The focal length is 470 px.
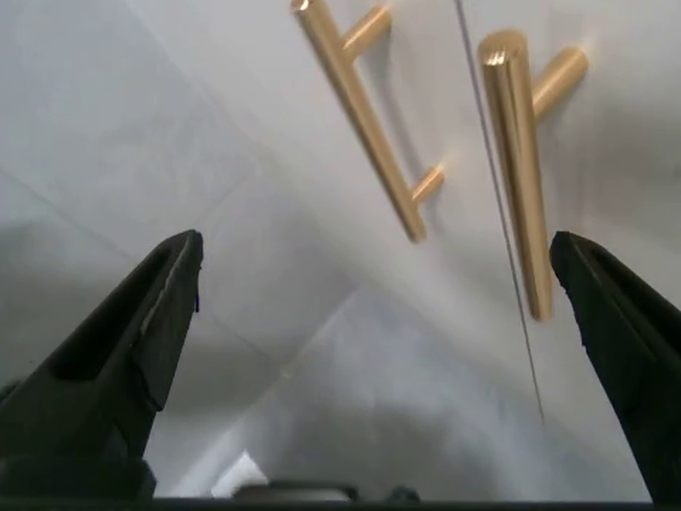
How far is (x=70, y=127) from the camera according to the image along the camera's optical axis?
1.661 feet

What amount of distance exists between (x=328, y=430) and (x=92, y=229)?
53.2 cm

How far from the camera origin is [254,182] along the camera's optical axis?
684 millimetres

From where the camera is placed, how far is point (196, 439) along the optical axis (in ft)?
2.920

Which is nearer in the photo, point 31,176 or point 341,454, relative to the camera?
point 31,176

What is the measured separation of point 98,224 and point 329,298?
0.443 meters

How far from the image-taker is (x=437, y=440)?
0.762 m

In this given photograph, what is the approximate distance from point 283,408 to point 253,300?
260mm

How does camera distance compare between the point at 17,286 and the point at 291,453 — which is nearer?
the point at 17,286

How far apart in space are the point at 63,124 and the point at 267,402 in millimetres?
640

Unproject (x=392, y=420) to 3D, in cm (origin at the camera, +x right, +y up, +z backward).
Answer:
(9.2, -29.0, -81.0)

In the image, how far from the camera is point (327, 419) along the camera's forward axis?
86.5cm

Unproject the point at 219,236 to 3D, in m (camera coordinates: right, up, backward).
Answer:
(-0.178, 0.028, -0.691)

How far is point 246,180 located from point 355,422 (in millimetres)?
470

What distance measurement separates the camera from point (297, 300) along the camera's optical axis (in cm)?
85.3

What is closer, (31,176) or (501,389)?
(31,176)

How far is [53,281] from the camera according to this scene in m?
0.593

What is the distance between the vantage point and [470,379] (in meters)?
0.782

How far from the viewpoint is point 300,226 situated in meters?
0.775

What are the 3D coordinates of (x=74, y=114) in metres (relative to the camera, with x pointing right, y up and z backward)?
(-0.287, 0.153, -0.503)

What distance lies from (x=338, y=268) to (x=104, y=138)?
469 mm
